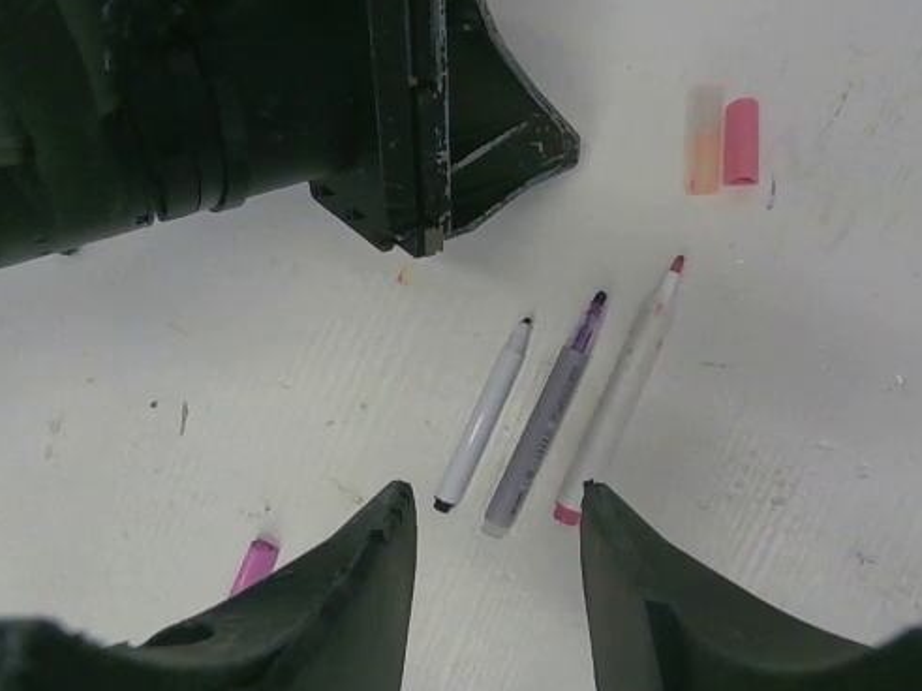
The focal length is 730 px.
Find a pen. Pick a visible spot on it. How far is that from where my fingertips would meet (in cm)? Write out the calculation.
Where the fingertips would meet: at (499, 497), depth ≈ 14.9 cm
Pen: at (547, 415), depth ≈ 28.6 cm
Forward = object depth − fingertip depth = 28.6 − 14.9 = 13.7 cm
Right of the fingertips ≈ 1.8 cm
Down from the fingertips ≈ -1.6 cm
Distance = √(forward² + right² + down²) = √(13.7² + 1.8² + (-1.6)²) = 13.9 cm
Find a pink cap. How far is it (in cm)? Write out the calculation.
Position in the image: (742, 138)
Opposite edges: (741, 100), (741, 184)
Size in the image = 184 − 100 = 84 px
Physical size ≈ 3.2 cm
Depth = focal length × physical size / size in the image = 730 × 3.2 / 84 = 27.8 cm
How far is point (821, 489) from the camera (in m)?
0.274
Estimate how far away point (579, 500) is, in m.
0.283
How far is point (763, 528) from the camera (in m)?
0.278
